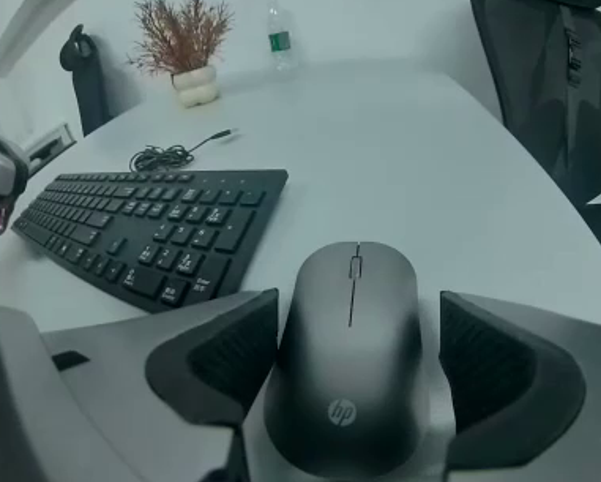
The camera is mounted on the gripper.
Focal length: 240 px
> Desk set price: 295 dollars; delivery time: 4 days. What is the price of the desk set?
295 dollars
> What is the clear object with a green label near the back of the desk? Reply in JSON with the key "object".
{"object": "bottle"}
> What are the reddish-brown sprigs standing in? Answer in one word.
Pot
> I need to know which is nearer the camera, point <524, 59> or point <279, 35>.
Point <524, 59>
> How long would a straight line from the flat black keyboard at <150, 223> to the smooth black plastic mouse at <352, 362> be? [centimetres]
17.7 cm
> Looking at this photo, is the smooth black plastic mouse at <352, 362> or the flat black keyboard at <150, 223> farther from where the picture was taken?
The flat black keyboard
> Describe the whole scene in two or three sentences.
A robot gripper reaches over a white desk, with a dark computer mouse between its two black-tipped fingers. A black keyboard and a coiled cable lie to the left, and a planter with reddish-brown sprigs and a clear bottle stand towards the back. Part of a dark chair shows at the right.
